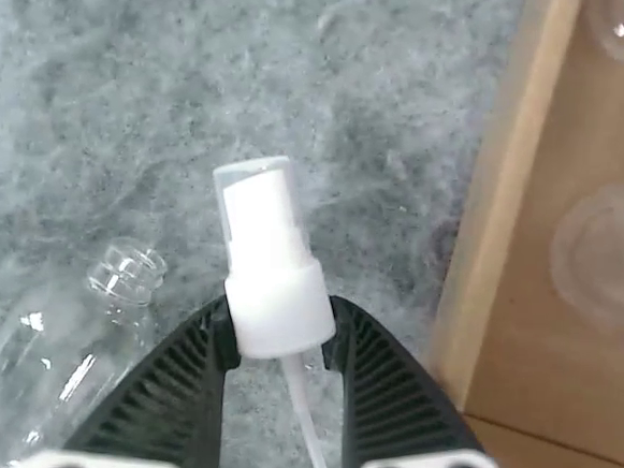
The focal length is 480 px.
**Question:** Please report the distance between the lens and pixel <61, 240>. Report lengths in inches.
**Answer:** The camera is 6.8 in from pixel <61, 240>.

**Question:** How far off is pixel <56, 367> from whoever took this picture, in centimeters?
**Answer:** Maybe 17.4 cm.

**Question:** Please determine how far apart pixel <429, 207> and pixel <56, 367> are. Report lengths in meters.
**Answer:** The distance is about 0.141 m.

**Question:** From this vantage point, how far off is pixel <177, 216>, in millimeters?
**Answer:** Depth: 165 mm.

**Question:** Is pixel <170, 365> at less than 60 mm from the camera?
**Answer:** no

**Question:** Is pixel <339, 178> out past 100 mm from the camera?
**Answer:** yes

